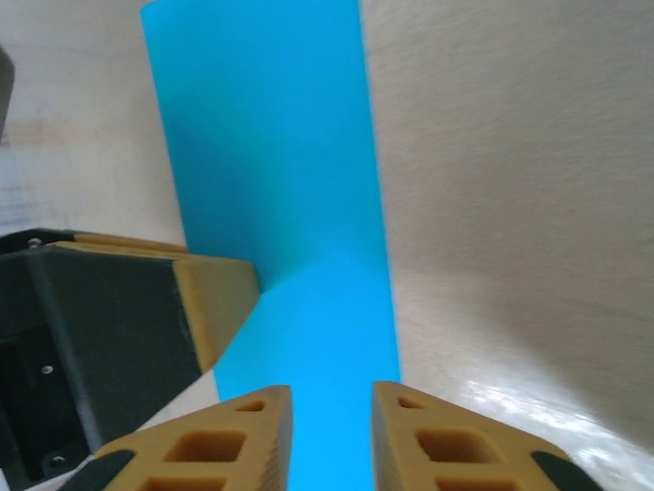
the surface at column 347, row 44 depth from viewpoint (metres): 0.113
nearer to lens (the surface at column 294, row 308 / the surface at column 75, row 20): surface at column 294, row 308
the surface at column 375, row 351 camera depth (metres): 0.131
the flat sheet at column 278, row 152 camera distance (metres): 0.139
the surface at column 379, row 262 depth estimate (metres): 0.122
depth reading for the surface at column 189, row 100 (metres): 0.156
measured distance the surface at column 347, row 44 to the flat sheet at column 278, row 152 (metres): 0.041
